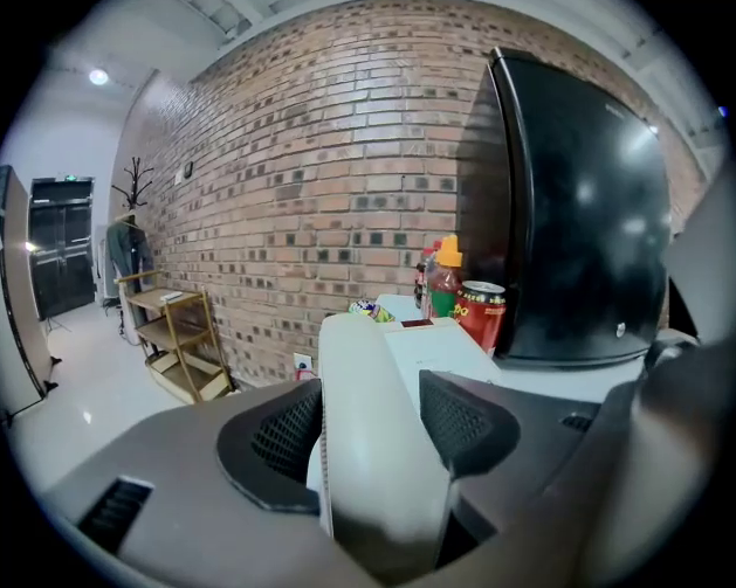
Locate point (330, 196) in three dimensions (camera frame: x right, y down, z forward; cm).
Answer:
(-13.0, -33.7, 55.9)

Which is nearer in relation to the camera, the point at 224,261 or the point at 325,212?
the point at 325,212

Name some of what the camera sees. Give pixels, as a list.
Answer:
- handset (365, 462)

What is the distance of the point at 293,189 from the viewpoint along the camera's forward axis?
578 mm

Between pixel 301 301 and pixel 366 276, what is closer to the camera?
pixel 366 276

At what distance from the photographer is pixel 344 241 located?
0.589m

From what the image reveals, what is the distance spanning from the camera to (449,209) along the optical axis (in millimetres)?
491

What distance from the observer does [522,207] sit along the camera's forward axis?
5.96 inches

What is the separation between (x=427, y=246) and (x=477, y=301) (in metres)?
0.391

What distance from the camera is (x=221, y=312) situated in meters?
0.829

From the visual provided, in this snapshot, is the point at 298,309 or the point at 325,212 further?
the point at 298,309

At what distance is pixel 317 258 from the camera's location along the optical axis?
24.65 inches

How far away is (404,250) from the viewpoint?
0.555 metres

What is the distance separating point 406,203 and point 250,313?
83.4cm

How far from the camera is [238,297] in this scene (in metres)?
0.766

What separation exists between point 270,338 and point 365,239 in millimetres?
646

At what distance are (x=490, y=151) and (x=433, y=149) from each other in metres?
0.347

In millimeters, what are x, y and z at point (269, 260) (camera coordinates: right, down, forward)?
(-407, -140, 671)
